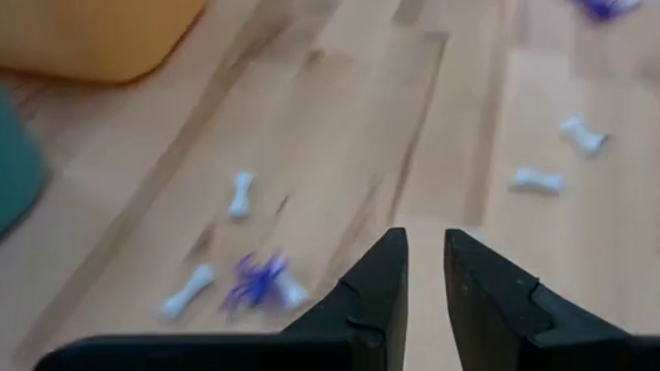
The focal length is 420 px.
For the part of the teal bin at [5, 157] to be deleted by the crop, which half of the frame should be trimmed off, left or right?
left
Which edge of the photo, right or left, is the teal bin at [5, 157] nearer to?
left
